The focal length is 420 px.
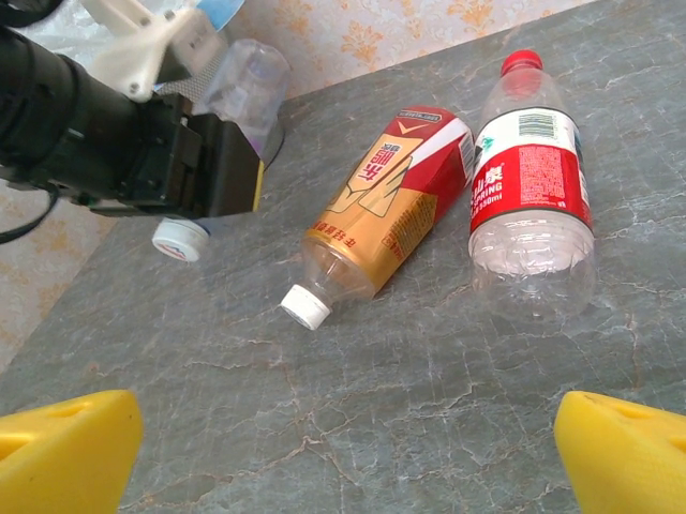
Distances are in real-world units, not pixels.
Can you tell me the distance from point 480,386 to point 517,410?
2.2cm

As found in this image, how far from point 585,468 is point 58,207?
732 millimetres

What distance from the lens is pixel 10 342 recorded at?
1.843 ft

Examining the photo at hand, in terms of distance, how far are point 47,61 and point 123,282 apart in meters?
0.359

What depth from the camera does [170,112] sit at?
0.707 feet

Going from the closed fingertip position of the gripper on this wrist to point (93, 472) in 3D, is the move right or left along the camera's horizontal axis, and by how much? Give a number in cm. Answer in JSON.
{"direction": "left", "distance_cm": 4.8}

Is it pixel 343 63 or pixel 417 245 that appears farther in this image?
pixel 343 63

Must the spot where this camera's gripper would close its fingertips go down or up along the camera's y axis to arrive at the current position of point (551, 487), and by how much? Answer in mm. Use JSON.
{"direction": "down", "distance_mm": 70}

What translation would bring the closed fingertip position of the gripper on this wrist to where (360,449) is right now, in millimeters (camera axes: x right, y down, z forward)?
(7, 76, 144)

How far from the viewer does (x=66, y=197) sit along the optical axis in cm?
23.3

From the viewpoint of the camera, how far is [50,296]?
606 mm

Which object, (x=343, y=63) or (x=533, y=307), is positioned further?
(x=343, y=63)

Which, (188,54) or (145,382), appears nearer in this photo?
(188,54)

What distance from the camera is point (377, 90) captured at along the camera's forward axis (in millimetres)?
508

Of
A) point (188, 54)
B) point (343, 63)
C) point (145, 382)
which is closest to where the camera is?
point (188, 54)

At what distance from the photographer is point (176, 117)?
8.49 inches

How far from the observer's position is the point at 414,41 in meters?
0.514

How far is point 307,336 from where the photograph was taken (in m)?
0.309

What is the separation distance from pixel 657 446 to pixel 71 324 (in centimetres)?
55.8

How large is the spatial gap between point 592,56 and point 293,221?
309 millimetres

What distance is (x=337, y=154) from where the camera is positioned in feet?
1.492

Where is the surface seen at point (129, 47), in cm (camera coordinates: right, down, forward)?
(-11.9, -11.3, 22.7)

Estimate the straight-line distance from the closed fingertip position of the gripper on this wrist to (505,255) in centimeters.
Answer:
15.1

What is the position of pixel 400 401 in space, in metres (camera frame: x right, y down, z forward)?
(0.031, 0.086, 0.245)

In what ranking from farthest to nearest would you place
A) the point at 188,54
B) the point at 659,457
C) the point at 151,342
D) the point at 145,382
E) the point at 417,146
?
1. the point at 151,342
2. the point at 145,382
3. the point at 417,146
4. the point at 188,54
5. the point at 659,457

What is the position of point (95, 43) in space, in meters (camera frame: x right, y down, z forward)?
(-0.205, -0.171, 0.338)

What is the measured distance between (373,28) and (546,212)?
403mm
